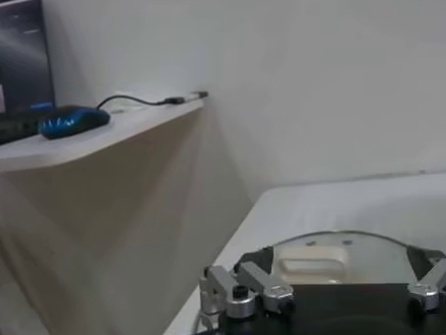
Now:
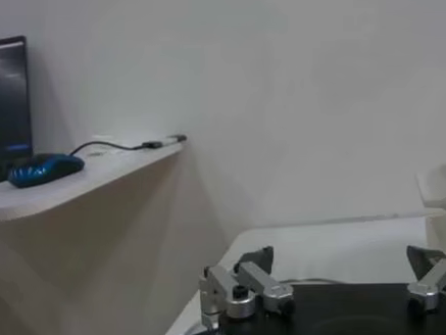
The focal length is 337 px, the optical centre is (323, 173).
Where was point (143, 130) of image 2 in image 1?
[163, 85]
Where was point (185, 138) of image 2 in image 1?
[206, 94]
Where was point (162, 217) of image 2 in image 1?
[186, 175]
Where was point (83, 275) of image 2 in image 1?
[111, 234]
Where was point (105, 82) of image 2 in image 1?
[123, 36]
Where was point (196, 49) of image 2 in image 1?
out of view
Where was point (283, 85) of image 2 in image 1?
[307, 34]
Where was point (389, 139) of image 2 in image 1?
[418, 91]
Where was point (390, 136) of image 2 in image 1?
[419, 87]
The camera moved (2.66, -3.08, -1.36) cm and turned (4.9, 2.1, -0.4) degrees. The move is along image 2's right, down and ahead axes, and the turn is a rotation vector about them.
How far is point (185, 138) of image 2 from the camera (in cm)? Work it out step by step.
Same point in image 1: (206, 94)
Lens distortion: small
Corrected for the turn = (206, 94) rotated by (-4.9, -2.1, 0.4) degrees = (194, 122)
Parallax in y = 122 - 138 = -16 px
Pixels from centre = 122 - 173 = -51 px
Depth = (focal length × move down - pixels from centre × move ahead) / parallax = (337 × (-3.08) - (-51) × (-1.36)) / (-16) = (-1037.96 - 69.36) / (-16) = -1107.32 / (-16) = 69.2 cm
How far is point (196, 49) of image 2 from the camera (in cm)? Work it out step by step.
Same point in image 1: out of view, so can't triangulate
Depth by eye ≈ 65.1 cm
